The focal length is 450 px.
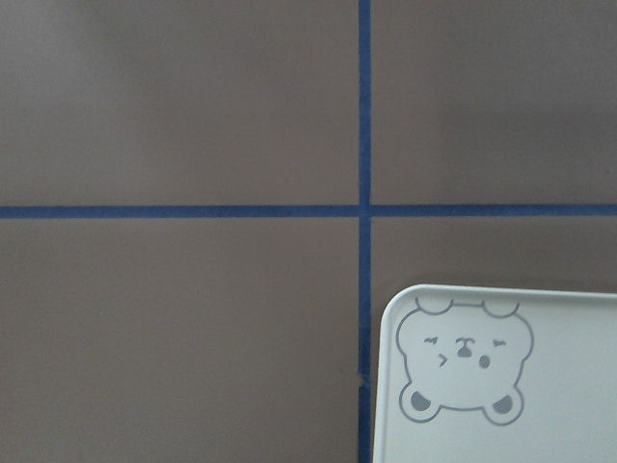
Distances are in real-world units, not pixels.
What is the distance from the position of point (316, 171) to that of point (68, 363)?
258 mm

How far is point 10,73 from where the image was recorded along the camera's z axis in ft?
1.239

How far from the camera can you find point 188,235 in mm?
374

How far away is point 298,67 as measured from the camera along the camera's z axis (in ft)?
1.246

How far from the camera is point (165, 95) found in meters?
0.378

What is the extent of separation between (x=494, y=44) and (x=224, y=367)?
356 millimetres

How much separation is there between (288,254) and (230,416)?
0.140 metres

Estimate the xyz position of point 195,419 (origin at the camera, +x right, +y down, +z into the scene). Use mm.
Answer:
(-93, 151, 366)

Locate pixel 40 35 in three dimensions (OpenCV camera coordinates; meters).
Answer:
(-0.227, -0.169, 0.378)

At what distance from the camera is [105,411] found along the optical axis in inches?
14.37

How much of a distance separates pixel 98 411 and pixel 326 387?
0.612ft

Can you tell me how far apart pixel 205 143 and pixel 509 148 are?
25.7 centimetres

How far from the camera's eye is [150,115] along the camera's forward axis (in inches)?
14.88

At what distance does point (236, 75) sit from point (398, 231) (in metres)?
0.190

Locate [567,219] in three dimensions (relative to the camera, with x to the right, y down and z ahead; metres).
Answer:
(0.219, -0.012, 0.379)

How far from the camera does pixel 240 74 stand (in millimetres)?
379

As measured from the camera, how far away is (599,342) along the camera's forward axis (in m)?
0.373

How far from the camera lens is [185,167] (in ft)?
1.235
